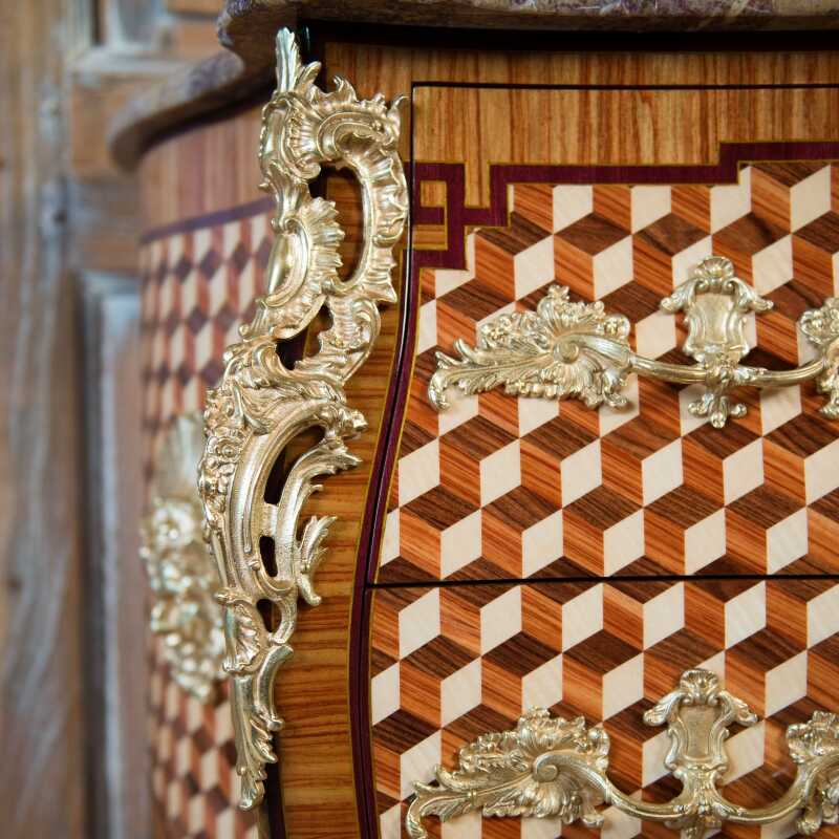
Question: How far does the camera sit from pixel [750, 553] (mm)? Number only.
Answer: 888

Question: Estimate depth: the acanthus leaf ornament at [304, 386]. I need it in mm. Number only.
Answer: 863

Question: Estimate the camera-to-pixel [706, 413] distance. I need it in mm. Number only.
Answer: 882

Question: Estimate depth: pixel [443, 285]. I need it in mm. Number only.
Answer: 880

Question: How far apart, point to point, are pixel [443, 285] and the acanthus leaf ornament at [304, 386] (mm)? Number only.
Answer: 82

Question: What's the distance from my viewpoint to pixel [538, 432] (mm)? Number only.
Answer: 879

